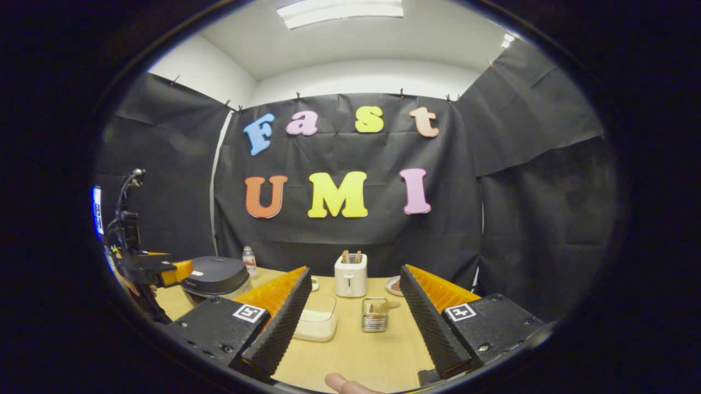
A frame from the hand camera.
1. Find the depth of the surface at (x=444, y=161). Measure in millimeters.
Roughly 1021 millimeters from the viewpoint.
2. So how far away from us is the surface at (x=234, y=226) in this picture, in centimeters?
96.3 centimeters, roughly.
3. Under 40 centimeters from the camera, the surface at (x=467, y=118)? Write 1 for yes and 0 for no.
0
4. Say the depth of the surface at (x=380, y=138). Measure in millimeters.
1084 millimeters.
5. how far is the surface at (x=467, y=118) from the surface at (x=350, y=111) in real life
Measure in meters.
approx 0.917 meters
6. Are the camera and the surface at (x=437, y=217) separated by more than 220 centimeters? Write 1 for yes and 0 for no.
0
